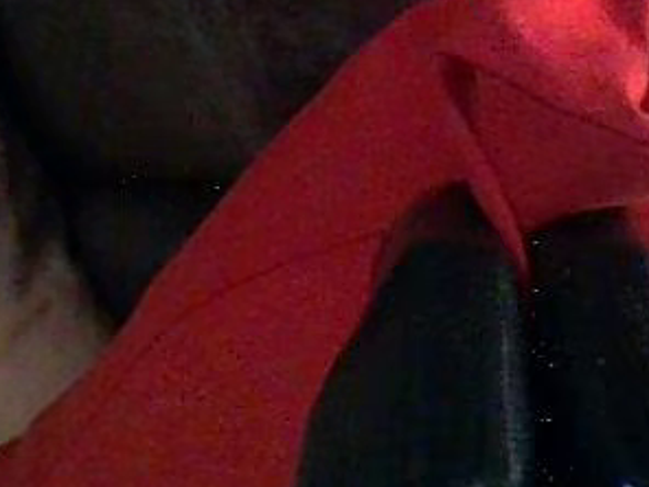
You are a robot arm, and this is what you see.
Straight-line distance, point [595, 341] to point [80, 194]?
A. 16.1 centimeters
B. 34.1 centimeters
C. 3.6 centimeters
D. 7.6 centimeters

B. 34.1 centimeters

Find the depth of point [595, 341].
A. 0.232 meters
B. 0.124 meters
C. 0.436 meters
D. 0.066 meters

D. 0.066 meters

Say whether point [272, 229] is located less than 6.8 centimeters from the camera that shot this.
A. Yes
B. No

B. No

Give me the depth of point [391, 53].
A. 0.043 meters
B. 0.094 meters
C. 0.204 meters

B. 0.094 meters

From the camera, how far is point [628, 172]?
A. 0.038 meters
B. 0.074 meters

B. 0.074 meters

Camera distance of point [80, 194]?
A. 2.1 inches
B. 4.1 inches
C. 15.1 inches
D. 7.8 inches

C. 15.1 inches

